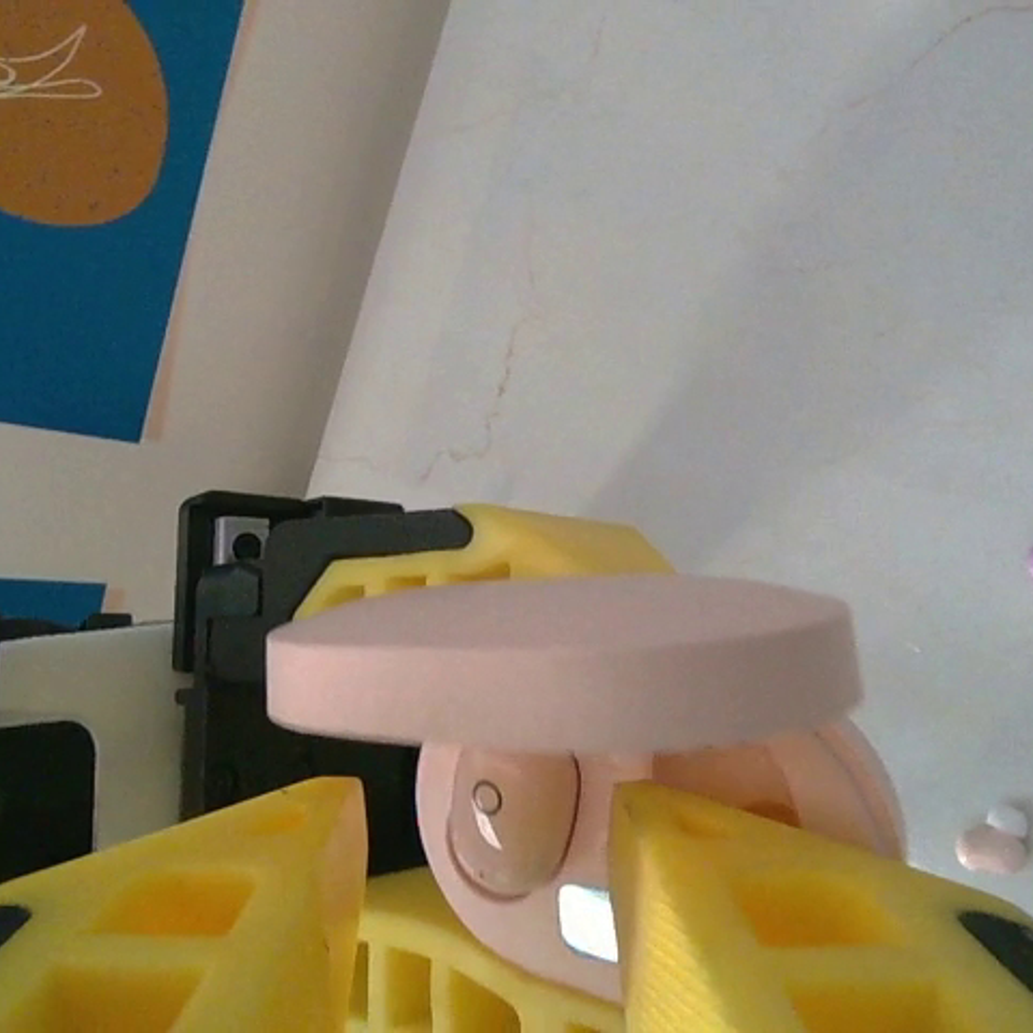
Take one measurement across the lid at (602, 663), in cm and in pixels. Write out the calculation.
Actual size ≈ 5.3 cm
Endpoints: (266, 674), (856, 656)
Size in pixels = √((856 − 266)² + (674 − 656)²) = 590 px
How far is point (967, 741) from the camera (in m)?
0.312
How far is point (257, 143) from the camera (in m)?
0.639
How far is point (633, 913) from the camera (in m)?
0.083
